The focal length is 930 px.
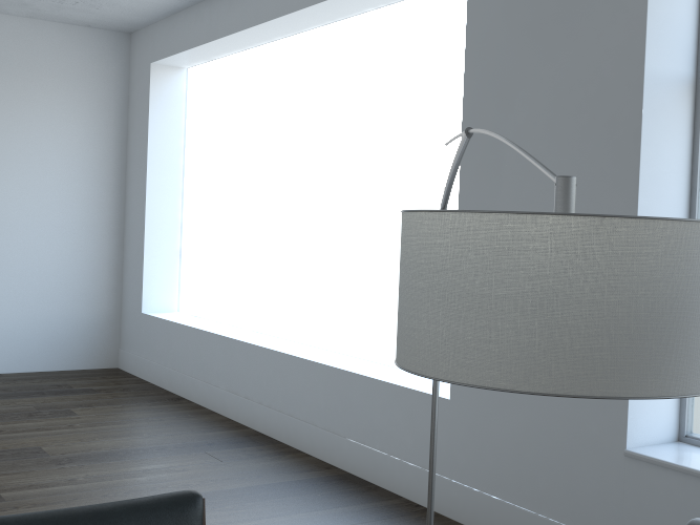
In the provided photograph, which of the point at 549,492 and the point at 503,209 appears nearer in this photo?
the point at 549,492

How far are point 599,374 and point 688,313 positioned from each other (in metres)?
0.13

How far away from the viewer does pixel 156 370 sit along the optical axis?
8.23m

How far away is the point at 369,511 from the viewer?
15.6ft

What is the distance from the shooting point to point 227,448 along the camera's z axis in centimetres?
601

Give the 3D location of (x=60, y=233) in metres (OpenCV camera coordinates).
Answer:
(-2.69, -0.27, 8.78)

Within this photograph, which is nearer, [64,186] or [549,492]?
[549,492]

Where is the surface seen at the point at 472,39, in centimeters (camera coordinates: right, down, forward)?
(61, -112, 462)

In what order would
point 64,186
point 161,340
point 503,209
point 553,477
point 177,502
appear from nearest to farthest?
point 177,502 → point 553,477 → point 503,209 → point 161,340 → point 64,186

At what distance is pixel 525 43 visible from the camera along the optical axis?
169 inches

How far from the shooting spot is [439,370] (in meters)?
1.10

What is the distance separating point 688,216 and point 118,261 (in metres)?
6.36

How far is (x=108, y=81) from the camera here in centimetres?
893

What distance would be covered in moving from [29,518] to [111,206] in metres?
6.91

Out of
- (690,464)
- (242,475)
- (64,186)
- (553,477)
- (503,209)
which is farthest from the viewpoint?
(64,186)

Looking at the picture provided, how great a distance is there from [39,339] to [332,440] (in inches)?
162

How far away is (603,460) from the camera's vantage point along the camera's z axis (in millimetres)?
3851

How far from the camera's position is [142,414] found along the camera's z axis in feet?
23.0

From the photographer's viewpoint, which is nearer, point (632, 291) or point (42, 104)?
point (632, 291)

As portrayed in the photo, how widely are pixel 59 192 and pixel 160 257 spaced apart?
1.12 m

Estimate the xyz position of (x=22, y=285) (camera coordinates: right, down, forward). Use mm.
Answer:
(-2981, 205, 8622)

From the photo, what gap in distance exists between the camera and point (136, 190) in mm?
8799

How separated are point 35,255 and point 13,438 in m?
2.92
